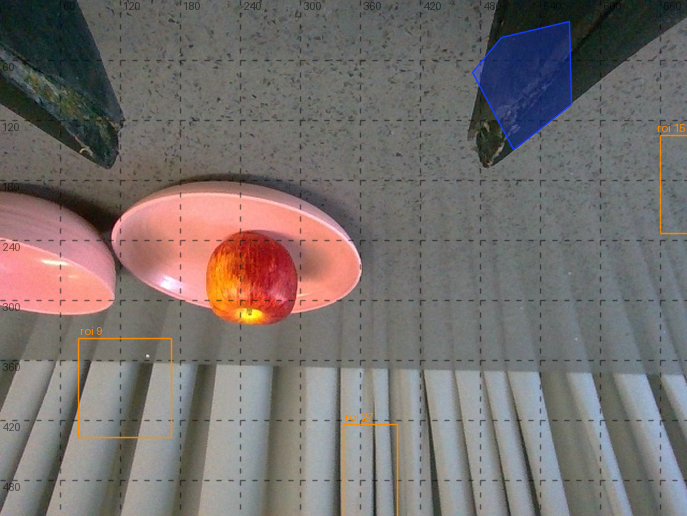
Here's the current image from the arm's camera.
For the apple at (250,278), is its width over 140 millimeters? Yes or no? No
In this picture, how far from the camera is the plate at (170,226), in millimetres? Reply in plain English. Somewhere near 335 millimeters.
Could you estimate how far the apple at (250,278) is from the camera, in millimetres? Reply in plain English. The apple at (250,278) sits about 310 millimeters away.
